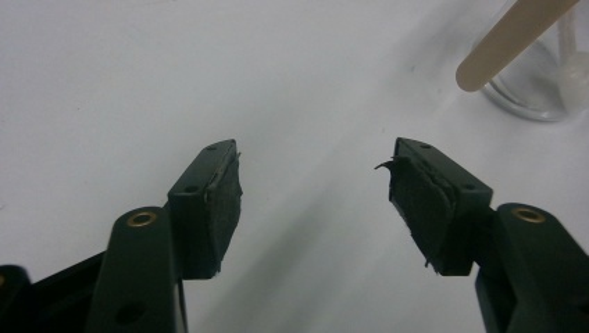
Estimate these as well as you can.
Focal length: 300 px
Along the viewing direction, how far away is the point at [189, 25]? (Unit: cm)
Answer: 19 centimeters
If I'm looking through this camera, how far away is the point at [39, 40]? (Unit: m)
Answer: 0.17 meters
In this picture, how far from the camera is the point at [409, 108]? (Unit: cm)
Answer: 18 centimeters
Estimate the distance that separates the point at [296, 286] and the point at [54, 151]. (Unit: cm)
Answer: 14 centimeters
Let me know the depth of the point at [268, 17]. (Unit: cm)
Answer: 19 centimeters
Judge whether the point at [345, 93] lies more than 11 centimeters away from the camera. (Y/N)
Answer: Y
